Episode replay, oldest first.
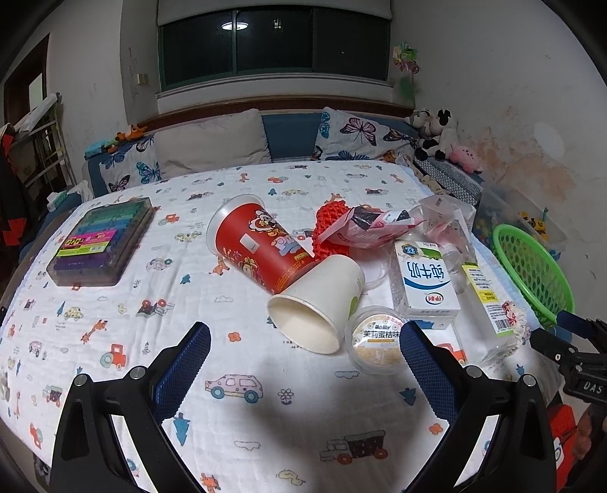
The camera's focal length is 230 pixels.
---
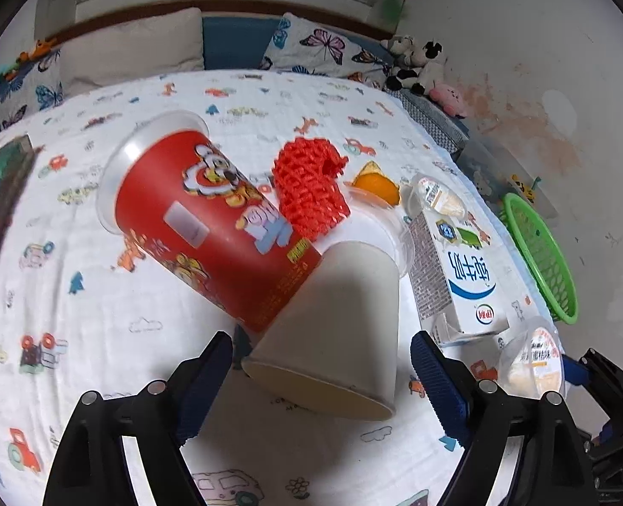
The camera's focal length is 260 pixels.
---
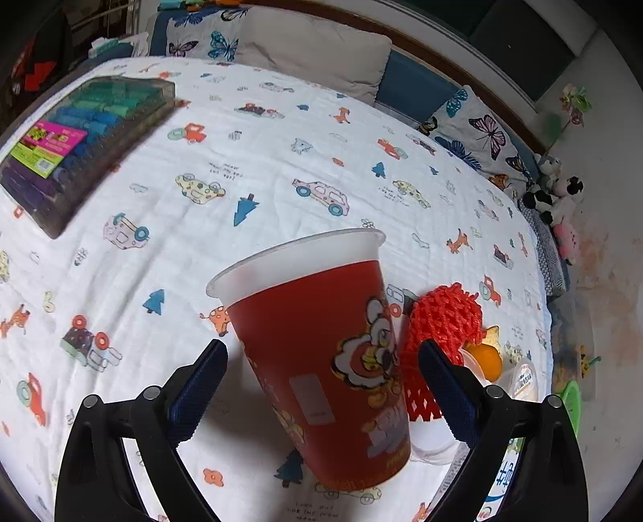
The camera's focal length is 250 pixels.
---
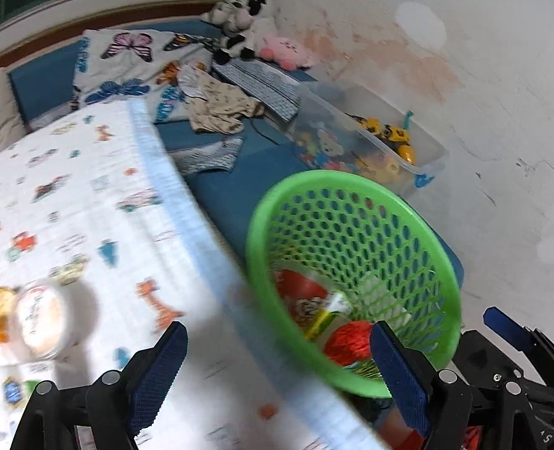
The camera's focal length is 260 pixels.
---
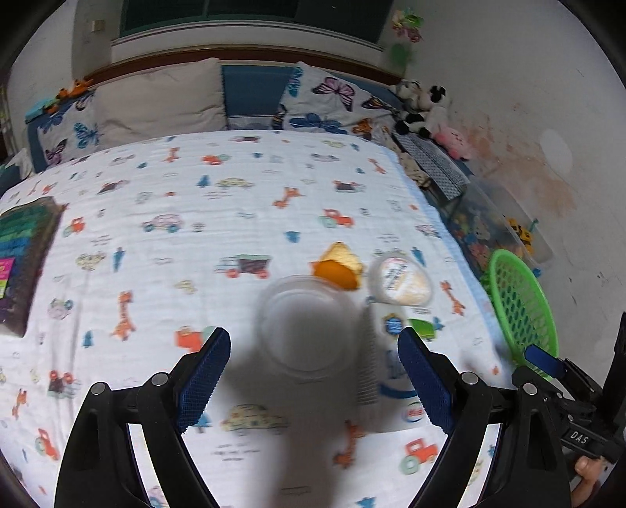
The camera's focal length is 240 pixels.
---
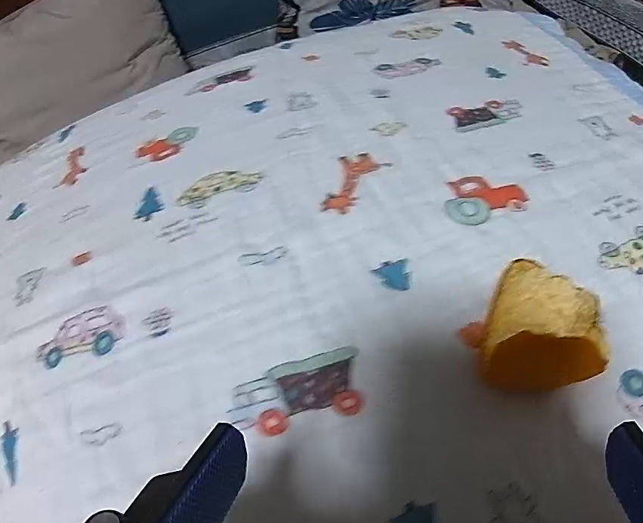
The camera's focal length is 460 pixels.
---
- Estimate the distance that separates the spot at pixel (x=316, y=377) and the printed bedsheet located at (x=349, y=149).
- 0.147 metres
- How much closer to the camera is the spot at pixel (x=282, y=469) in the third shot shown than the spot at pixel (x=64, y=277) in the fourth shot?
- 0.062 metres
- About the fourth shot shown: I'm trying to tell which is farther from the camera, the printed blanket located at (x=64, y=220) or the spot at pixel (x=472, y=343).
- The printed blanket located at (x=64, y=220)
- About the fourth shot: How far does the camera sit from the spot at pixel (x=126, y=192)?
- 0.252 metres
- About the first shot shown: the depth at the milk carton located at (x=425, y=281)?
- 0.227 metres
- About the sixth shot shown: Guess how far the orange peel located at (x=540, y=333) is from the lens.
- 0.137 metres
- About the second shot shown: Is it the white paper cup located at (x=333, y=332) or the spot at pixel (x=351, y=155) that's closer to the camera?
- The white paper cup located at (x=333, y=332)
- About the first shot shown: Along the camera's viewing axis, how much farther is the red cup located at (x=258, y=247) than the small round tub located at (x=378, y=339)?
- 0.034 metres
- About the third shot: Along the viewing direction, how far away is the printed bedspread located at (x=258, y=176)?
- 0.199 metres
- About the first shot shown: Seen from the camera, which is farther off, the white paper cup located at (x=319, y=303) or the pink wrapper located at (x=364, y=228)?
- The pink wrapper
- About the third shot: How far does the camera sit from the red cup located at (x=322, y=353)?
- 0.083 metres
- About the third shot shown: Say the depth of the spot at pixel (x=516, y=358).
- 0.216 metres
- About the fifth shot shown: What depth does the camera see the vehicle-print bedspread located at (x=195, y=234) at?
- 0.245 metres
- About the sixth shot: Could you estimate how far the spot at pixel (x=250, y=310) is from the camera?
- 0.202 metres
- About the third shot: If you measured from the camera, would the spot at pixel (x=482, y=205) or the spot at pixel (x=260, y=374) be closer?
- The spot at pixel (x=260, y=374)
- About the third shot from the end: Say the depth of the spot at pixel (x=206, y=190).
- 0.683 metres
